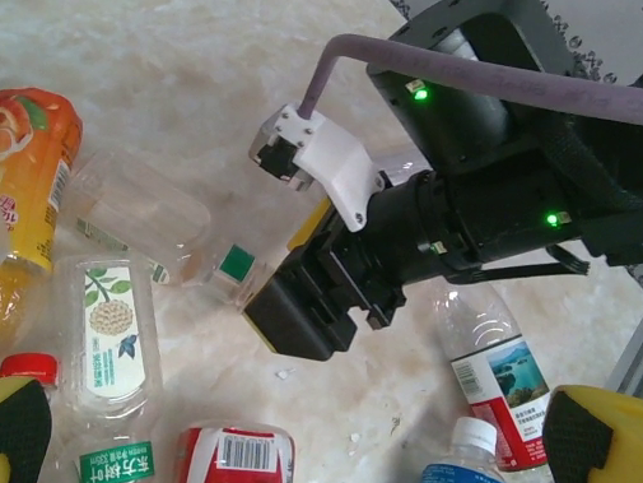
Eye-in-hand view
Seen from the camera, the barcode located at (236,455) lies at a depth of 28.2 cm.
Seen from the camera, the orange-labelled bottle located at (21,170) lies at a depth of 30.0 cm.
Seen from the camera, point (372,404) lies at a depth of 40.4 cm.
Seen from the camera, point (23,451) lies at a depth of 8.5 cm.
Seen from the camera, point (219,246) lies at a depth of 40.4 cm.
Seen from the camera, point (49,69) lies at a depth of 40.4 cm.
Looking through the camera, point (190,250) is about 39.3 cm away.
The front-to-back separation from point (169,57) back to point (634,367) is 9.3 cm.
